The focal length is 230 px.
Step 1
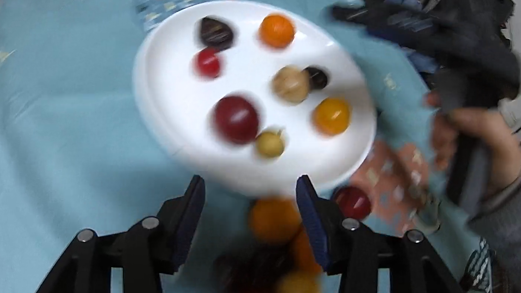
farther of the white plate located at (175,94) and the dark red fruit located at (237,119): The white plate
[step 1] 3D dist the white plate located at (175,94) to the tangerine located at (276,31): 0.142 m
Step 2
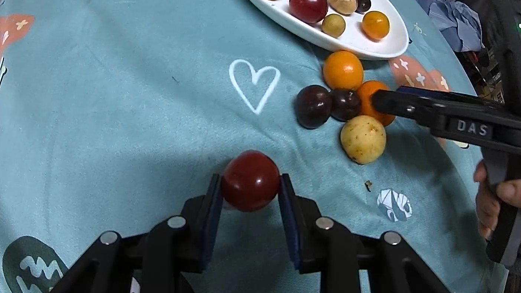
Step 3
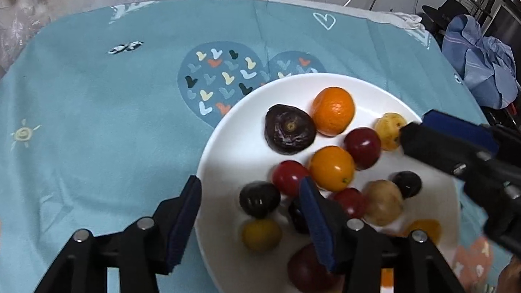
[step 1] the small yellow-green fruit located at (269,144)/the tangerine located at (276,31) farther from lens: The tangerine
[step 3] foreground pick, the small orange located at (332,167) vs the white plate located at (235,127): The small orange
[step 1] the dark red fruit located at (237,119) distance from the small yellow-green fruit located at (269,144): 0.033 m
